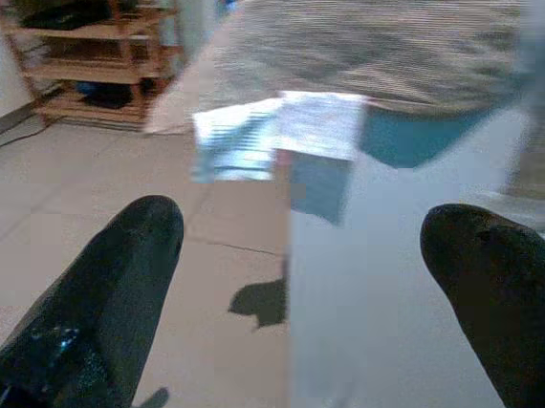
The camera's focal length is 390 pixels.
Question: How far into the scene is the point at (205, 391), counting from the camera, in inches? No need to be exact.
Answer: 33 inches.

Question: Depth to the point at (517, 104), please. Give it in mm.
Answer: 325 millimetres.

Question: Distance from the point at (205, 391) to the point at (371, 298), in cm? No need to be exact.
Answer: 48 centimetres.

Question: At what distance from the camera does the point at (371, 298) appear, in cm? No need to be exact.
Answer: 55 centimetres.

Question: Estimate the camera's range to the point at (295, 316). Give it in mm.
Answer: 624 millimetres.

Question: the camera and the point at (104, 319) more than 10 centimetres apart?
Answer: No.

